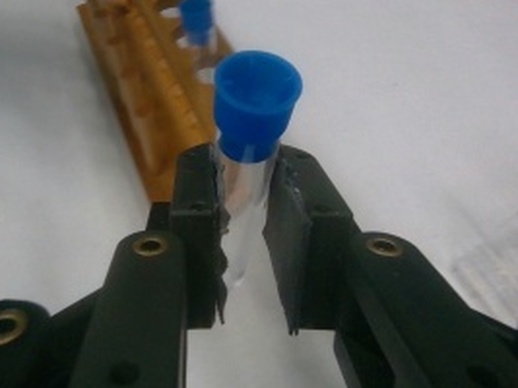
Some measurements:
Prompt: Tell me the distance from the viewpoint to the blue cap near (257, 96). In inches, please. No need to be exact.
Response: Approximately 3 inches.

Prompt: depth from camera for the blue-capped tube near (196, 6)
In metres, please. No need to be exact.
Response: 0.19 metres.

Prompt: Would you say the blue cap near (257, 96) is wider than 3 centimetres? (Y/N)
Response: N

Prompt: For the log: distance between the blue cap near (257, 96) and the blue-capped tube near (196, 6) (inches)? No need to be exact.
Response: Roughly 6 inches in a straight line.

